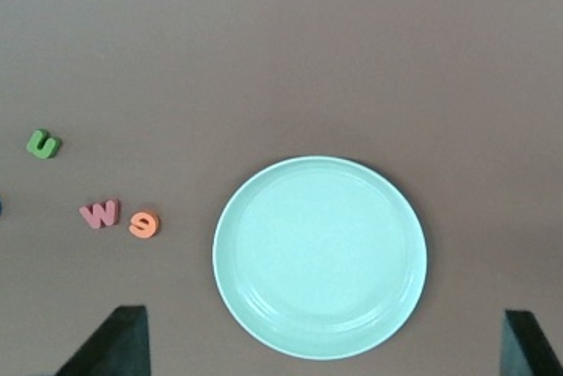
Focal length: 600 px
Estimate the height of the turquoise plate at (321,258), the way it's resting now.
1.8 cm
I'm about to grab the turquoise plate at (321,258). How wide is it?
19.7 cm
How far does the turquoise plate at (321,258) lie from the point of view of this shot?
57.2 cm
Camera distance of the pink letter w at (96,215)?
57.8 cm
